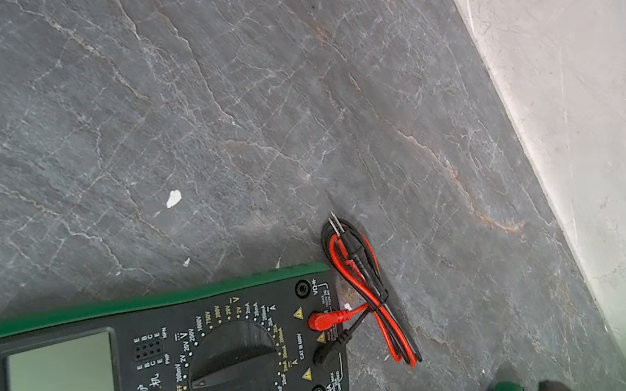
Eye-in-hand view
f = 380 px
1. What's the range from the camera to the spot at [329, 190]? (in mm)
Estimated at 274 millimeters.
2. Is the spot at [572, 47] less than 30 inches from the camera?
Yes
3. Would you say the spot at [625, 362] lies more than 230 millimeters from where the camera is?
Yes
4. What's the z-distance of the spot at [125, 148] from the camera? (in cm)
Roughly 22.0 centimeters.
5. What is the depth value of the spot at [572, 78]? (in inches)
I'd say 14.0 inches.
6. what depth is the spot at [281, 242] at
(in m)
Approximately 0.250 meters.
